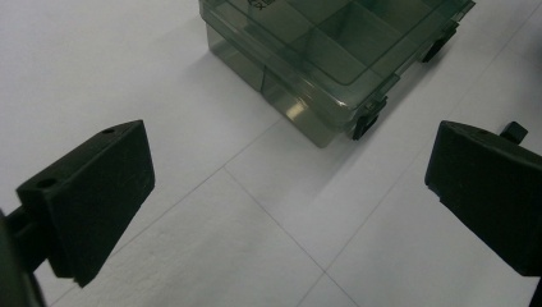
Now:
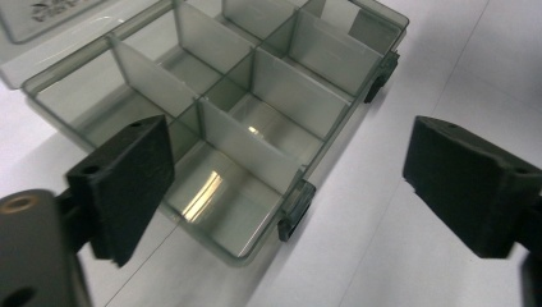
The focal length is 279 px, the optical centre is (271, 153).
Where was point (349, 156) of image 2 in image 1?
[407, 97]
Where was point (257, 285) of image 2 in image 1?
[334, 165]
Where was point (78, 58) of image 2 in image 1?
out of view
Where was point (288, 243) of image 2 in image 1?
[359, 143]
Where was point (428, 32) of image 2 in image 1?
[485, 16]
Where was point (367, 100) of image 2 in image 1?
[425, 59]
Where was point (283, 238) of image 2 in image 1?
[356, 135]
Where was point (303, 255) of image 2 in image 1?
[367, 153]
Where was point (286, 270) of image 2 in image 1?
[355, 160]
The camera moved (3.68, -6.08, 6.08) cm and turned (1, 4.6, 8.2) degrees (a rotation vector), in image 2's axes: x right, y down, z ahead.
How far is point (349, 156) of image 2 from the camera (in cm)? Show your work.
Same point in image 1: (407, 97)
Lens distortion: small
With the camera's turn undone = (407, 97) rotated by (-1, -4.6, -8.2) degrees = (371, 87)
Parallax in y = 87 − 156 = -69 px
Pixels from centre = 87 − 153 = -66 px
Depth = (focal length × move down − pixels from centre × move ahead) / parallax = (279 × (-6.08) − (-66) × 6.08) / (-69) = (-1696.32 − (-401.28)) / (-69) = -1295.04 / (-69) = 18.8 cm
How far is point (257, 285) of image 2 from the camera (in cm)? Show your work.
Same point in image 1: (334, 165)
Lens distortion: small
With the camera's turn undone = (334, 165) rotated by (-1, -4.6, -8.2) degrees = (312, 162)
Parallax in y = 162 − 285 = -123 px
Pixels from centre = 162 − 153 = 9 px
Depth = (focal length × move down − pixels from centre × move ahead) / parallax = (279 × (-6.08) − 9 × 6.08) / (-123) = (-1696.32 − 54.72) / (-123) = -1751.04 / (-123) = 14.2 cm
